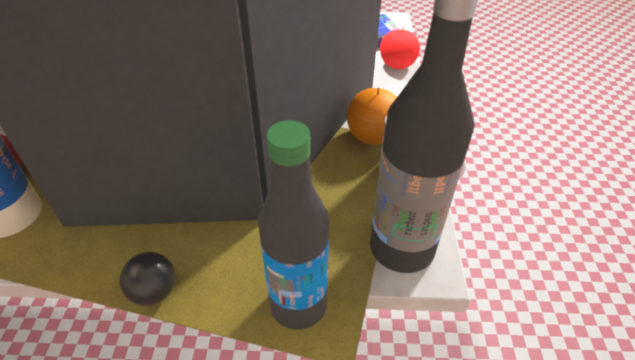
Tell me how far it is between the bottle near x=293, y=231 and the ball near x=147, y=279. (Unit: inches) Just the number.
Answer: 7.1
Work out how far the bottle near x=293, y=231 is from the camera's viewpoint. (Unit: inches) Just the number.
Answer: 14.3
What's the straight distance from the spot at x=1, y=217 over to the spot at x=440, y=338 in inches? Just the number.
Answer: 45.7
What's the camera's distance to the ball near x=147, y=279 in inches? Just the number.
Answer: 17.9
What is the distance between the camera and the spot at x=248, y=282 in inches? Just the number.
Answer: 20.0
Estimate how far the spot at x=64, y=259 lies from the spot at x=287, y=357 in the physical scene. (Unit: inches) Just the number.
Answer: 35.5
Check which of the spot at x=500, y=129 and the spot at x=287, y=357 is farther from the camera.
Answer: spot at x=500, y=129
What's the camera's distance to the spot at x=281, y=269 in inches? Just the number.
Answer: 15.6
